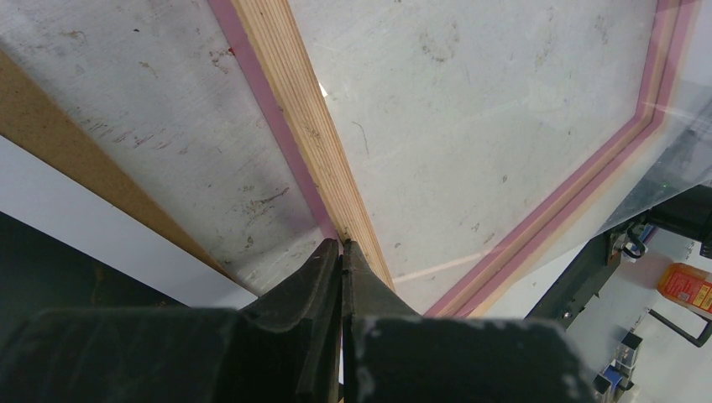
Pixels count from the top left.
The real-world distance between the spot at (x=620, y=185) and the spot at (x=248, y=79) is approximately 16.2in.
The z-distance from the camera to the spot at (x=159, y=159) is 4.5in.
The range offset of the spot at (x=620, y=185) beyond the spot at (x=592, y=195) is 2.5in.
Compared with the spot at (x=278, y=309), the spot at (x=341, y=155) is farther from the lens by 2.4in.
